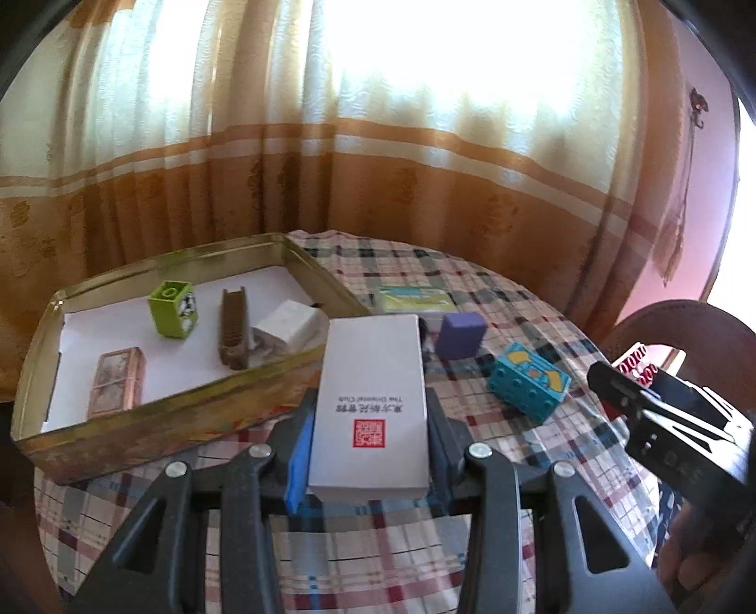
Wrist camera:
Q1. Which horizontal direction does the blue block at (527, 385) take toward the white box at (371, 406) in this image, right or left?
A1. left

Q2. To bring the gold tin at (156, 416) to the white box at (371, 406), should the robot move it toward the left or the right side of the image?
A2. right

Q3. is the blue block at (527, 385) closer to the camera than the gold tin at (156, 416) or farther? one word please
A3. farther

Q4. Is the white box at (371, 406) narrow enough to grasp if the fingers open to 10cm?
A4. yes

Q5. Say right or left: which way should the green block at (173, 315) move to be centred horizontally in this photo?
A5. right

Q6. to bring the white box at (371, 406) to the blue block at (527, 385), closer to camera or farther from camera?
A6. farther

